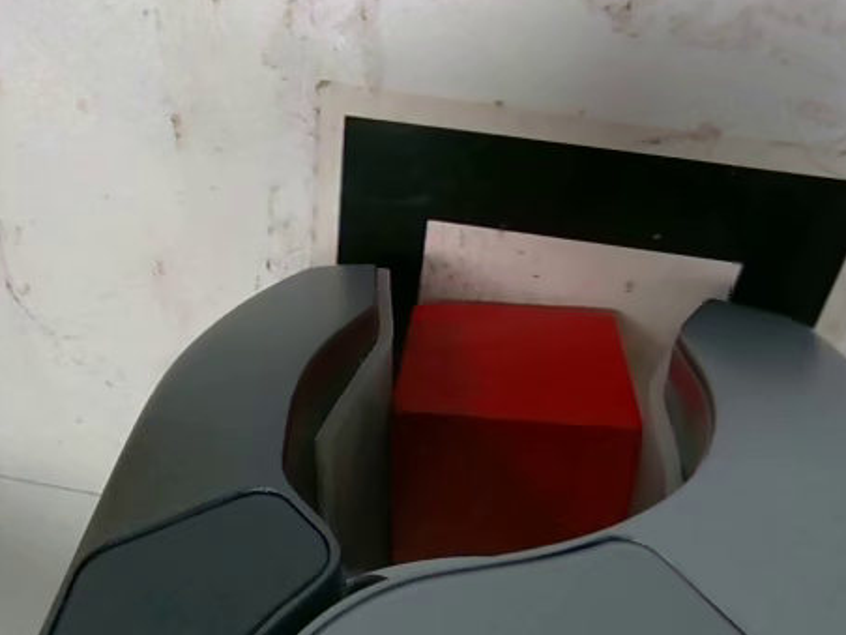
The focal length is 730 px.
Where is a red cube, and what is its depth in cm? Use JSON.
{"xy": [515, 407], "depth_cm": 11.7}
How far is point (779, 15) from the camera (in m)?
0.115
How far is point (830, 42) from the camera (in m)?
0.116
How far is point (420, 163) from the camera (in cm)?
13.9
